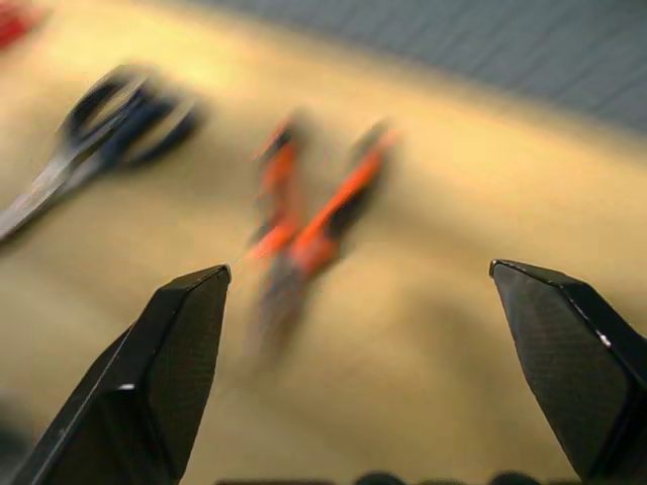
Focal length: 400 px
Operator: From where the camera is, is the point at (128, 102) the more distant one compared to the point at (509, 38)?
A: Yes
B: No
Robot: A: Yes
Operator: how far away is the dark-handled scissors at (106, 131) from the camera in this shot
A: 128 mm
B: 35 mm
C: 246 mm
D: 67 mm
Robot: C: 246 mm
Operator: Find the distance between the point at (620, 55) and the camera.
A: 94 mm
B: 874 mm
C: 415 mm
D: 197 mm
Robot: D: 197 mm
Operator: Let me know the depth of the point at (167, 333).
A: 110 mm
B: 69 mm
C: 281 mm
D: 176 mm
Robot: B: 69 mm
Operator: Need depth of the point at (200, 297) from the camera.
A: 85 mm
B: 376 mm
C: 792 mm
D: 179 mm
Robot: A: 85 mm
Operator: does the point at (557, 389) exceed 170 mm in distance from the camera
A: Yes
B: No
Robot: B: No
